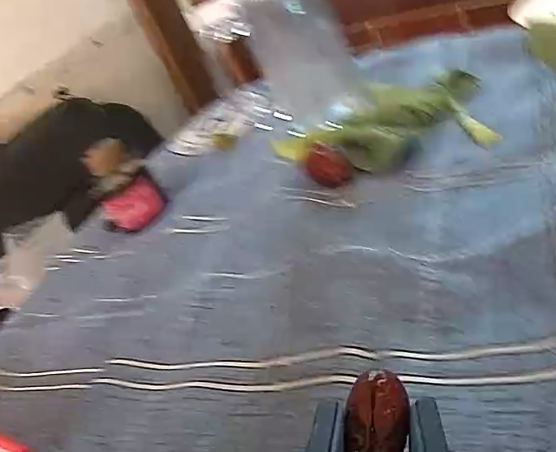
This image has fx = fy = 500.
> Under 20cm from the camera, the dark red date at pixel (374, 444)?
yes
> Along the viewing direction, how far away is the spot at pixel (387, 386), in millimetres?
That's 110mm.
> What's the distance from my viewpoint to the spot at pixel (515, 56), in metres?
Depth: 0.422m.
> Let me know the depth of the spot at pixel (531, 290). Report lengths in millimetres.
It's about 194mm away.
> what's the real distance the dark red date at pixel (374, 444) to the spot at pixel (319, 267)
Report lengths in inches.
Around 7.1in.
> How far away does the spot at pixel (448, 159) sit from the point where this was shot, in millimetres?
About 321mm.
